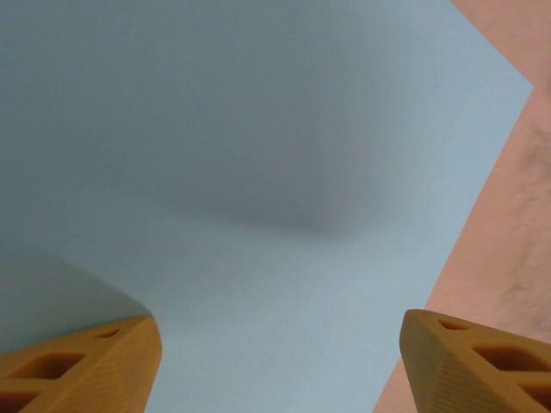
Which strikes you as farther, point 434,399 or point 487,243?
point 487,243

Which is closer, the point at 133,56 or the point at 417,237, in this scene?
the point at 133,56

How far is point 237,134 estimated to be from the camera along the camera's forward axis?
8.3cm

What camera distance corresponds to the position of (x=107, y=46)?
0.07 m

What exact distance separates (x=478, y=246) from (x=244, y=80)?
0.453 feet

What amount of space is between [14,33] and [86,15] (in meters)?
0.01

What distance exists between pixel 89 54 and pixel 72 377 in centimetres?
6.1

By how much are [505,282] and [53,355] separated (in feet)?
0.68

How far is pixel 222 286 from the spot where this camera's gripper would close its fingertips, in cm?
1.9

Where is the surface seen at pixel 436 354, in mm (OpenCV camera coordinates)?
(36, 33, 73)

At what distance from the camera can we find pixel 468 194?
14.0 cm

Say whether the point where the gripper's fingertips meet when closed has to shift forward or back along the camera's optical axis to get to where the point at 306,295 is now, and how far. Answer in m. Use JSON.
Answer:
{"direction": "forward", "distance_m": 0.020}

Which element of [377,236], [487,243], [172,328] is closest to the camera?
[172,328]

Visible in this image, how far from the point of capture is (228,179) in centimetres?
8.7

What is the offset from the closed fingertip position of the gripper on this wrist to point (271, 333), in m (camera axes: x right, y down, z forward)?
(-0.001, 0.009, 0.018)

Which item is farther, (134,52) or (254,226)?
(254,226)

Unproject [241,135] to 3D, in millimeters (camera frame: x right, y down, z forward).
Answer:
(-8, -17, 84)

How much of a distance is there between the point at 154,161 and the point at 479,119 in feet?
0.39

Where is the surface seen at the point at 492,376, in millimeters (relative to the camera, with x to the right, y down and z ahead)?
(39, 31, 59)

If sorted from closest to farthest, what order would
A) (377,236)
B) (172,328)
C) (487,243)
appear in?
(172,328)
(377,236)
(487,243)

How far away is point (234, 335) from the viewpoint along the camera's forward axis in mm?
105

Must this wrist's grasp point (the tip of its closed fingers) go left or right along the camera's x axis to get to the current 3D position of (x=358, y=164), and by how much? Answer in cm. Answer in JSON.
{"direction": "right", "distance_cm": 2.7}

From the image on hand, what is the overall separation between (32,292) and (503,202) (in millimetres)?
181

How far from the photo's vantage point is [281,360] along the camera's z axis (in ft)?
0.39

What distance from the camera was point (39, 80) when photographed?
63mm

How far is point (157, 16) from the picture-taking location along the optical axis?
0.07 metres

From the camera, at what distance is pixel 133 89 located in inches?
2.75
